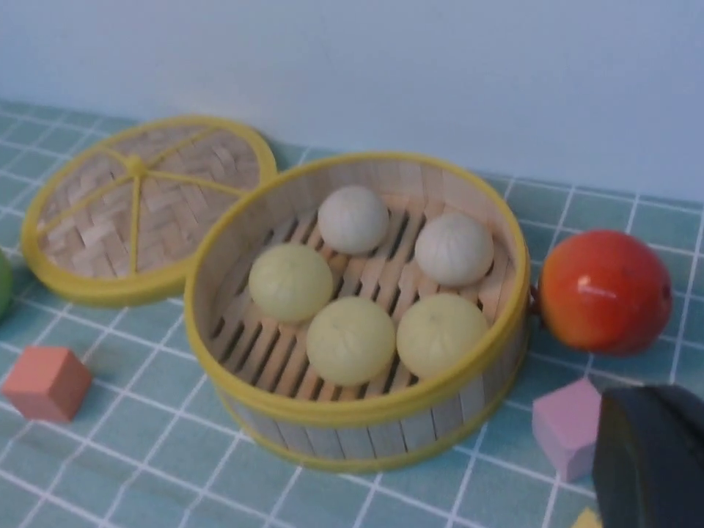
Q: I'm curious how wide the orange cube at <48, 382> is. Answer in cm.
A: 4.9 centimetres
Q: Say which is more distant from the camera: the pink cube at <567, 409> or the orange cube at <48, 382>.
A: the orange cube
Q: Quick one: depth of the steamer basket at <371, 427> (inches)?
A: 14.4 inches
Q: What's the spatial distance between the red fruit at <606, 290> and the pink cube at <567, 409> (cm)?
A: 7.1 centimetres
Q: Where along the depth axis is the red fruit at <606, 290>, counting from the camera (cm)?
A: 37.9 centimetres
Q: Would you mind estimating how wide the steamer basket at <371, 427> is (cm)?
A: 21.1 centimetres
